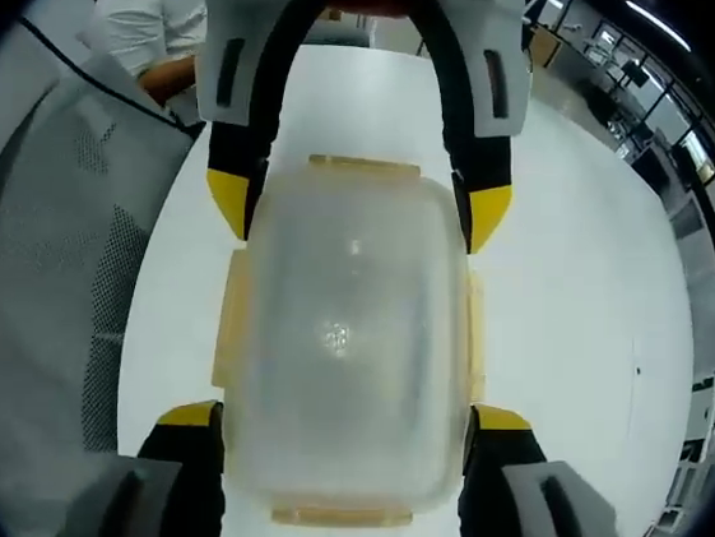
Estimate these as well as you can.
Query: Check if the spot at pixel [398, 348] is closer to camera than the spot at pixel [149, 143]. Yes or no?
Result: Yes
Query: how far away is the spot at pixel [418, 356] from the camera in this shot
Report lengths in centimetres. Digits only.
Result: 15.1
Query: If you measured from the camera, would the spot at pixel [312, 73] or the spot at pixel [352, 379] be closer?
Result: spot at pixel [352, 379]
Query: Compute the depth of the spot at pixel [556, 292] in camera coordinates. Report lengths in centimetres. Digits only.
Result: 21.4
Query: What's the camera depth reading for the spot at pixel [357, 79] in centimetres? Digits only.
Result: 29.5
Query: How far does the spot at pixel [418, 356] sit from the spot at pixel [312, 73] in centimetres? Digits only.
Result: 36.4
